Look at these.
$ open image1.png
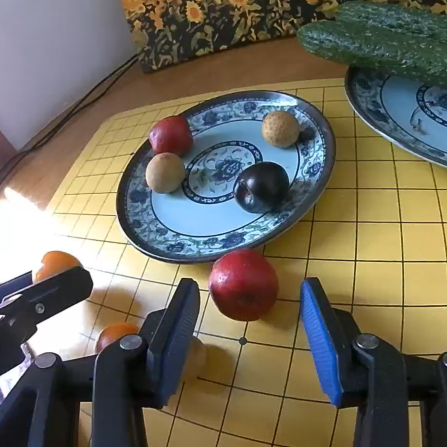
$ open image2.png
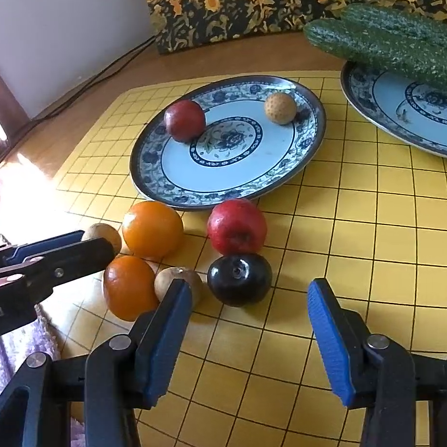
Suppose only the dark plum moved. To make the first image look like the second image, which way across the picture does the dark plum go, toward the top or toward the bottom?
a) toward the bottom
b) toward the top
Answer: a) toward the bottom
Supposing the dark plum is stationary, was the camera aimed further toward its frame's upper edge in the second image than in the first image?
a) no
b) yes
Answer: b) yes
